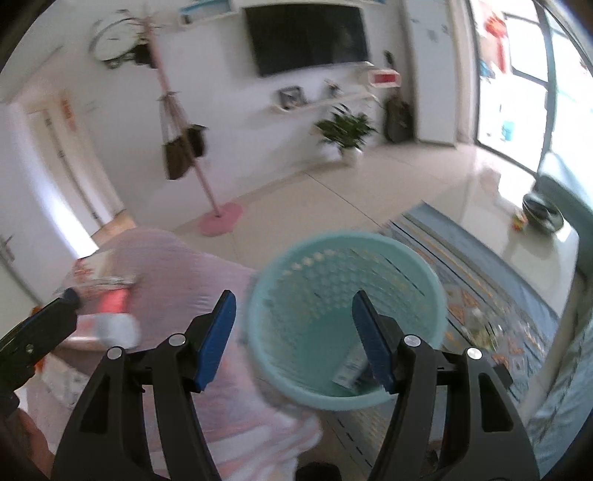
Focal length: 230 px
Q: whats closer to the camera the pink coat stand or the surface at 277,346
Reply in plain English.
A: Looks like the surface at 277,346.
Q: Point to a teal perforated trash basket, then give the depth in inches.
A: 345,281, 16.4 inches
